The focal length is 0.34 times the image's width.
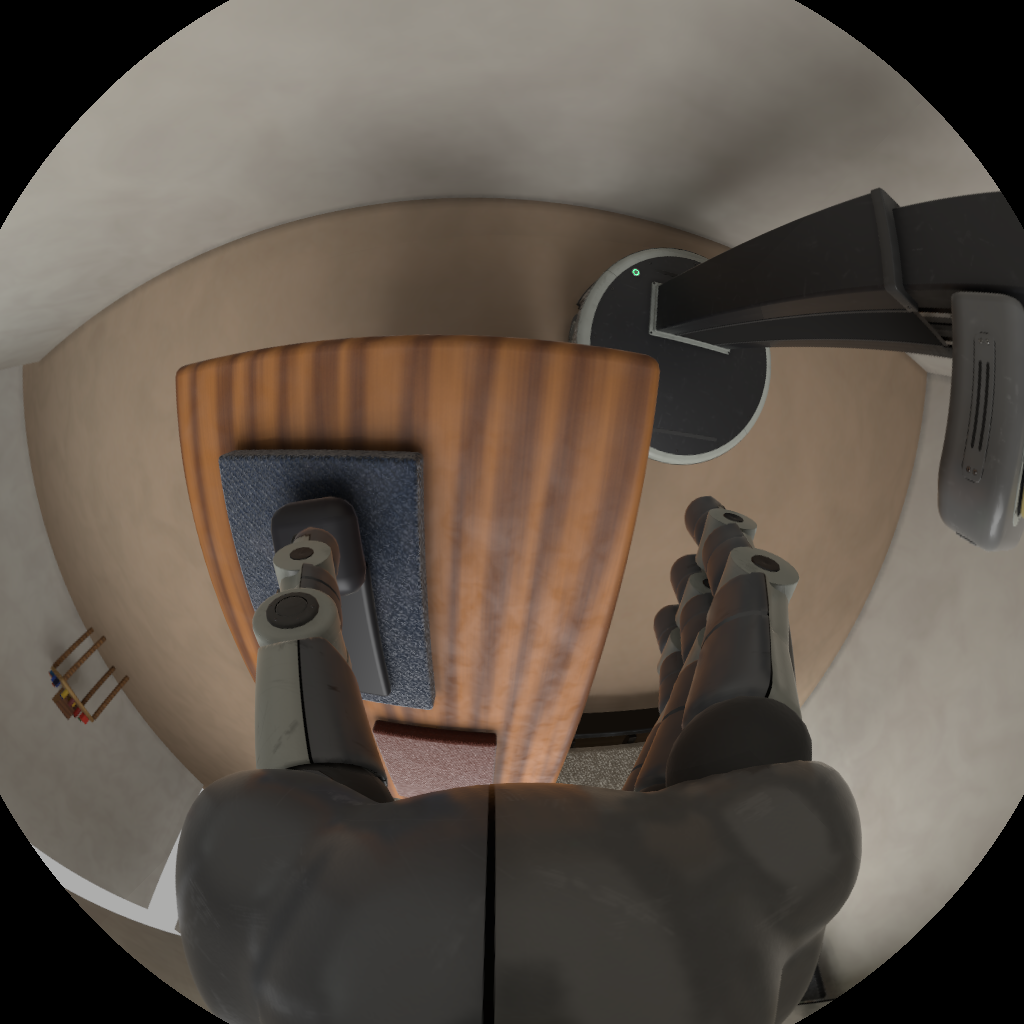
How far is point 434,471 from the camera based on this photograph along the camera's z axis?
13.07 inches

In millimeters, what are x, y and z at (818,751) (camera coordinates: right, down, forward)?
(2297, 1795, 1473)

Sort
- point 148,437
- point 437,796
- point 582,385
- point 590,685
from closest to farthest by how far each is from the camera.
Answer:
point 437,796 < point 582,385 < point 590,685 < point 148,437

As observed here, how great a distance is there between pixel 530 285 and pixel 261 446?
3.055 feet

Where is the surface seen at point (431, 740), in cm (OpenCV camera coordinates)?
(-12.4, 35.3, 45.6)

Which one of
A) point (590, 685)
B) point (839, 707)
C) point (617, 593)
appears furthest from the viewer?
point (839, 707)

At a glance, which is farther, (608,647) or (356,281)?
(608,647)

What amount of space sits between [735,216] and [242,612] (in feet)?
4.88

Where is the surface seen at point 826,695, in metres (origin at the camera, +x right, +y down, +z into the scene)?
(2.321, 1.354, 1.604)

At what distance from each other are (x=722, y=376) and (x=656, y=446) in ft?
0.92

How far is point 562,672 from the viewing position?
432mm

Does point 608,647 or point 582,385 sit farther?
point 608,647

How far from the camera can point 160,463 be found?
1.09 metres

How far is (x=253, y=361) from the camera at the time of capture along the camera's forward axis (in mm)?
282

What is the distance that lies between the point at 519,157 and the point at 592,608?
40.54 inches

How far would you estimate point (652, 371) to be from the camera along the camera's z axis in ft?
0.98

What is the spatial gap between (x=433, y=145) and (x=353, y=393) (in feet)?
2.64

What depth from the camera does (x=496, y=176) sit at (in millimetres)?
672

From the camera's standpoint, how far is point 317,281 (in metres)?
0.89

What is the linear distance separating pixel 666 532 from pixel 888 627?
1911 millimetres

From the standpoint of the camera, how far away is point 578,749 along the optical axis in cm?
129.9

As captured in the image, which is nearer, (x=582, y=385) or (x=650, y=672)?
(x=582, y=385)

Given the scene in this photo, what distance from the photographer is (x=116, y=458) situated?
1056mm
